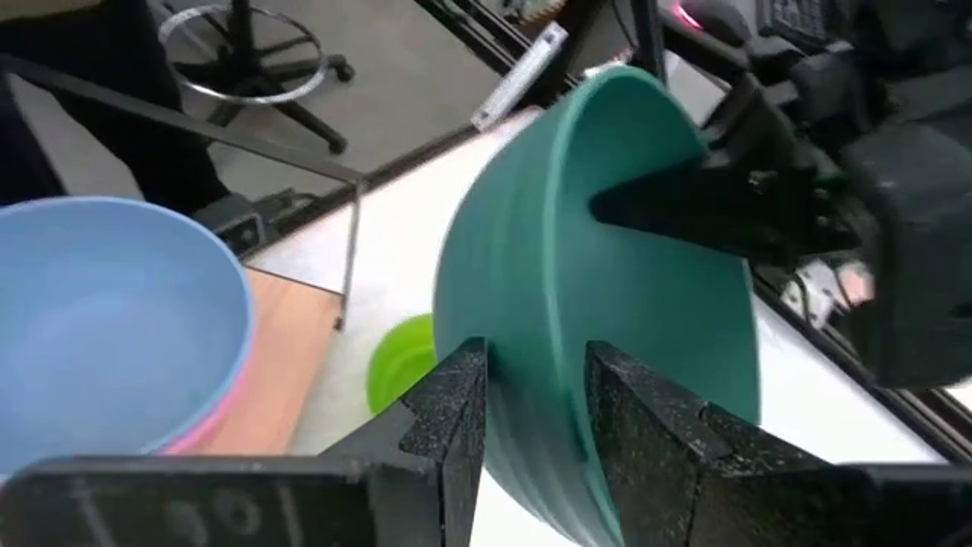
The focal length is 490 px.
The side offset from the fingertips to the slate blue plastic bowl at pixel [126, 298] works out to 8.8 in to the left.
From the lens, the slate blue plastic bowl is about 11.1 in away.
